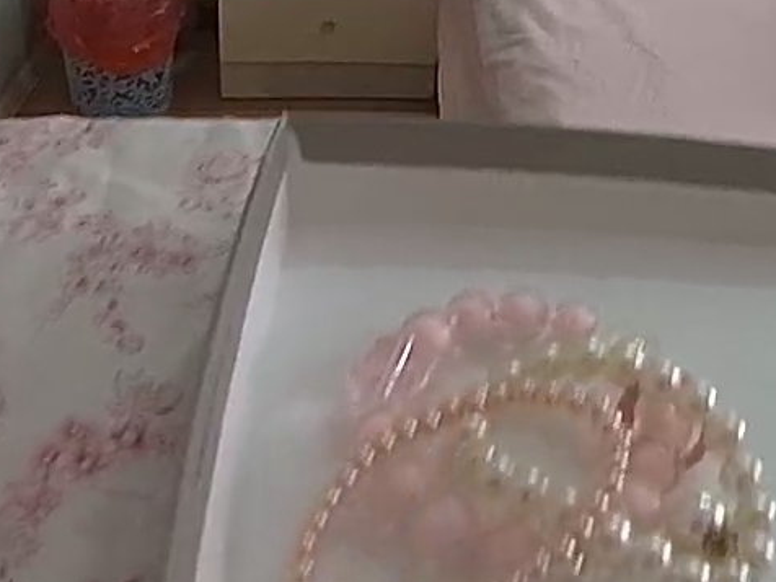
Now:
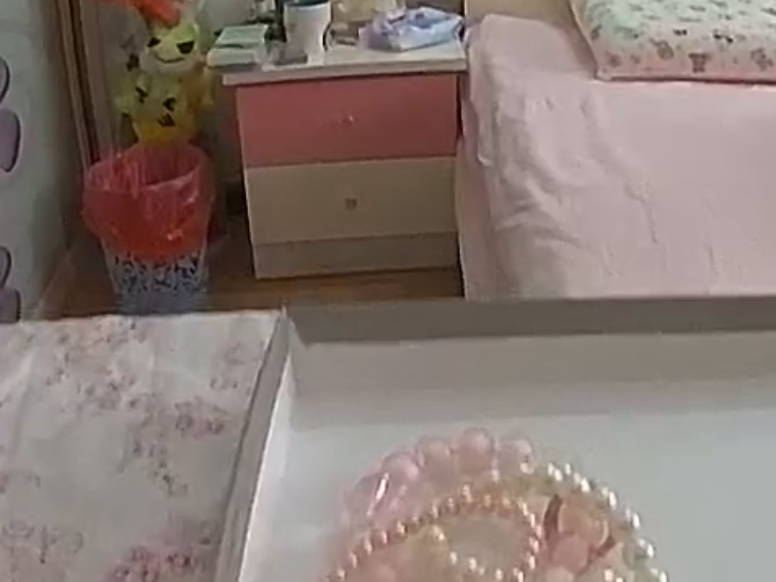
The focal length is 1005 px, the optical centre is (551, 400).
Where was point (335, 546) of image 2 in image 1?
[341, 434]
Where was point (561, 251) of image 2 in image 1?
[556, 91]
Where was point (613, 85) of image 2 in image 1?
out of view
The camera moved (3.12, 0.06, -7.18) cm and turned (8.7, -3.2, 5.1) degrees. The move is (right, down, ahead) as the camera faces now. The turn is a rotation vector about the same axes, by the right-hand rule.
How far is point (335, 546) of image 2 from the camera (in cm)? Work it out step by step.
Same point in image 1: (341, 434)
Lens distortion: small
Corrected for the turn = (341, 434) rotated by (-8.7, 3.2, -5.1) degrees = (406, 604)
Disparity in x = 406 - 335 = 71 px
Pixels from centre = 406 - 551 = -145 px
Depth = (focal length * move right - pixels from centre * move ahead) / disparity = (1005 * 3.12 - (-145) * (-7.18)) / 71 = (3135.6 - 1041.1) / 71 = 2094.5 / 71 = 29.5 cm
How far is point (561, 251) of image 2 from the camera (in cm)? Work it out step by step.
Same point in image 1: (556, 91)
Lens distortion: too large to triangulate
Depth: about 119.1 cm
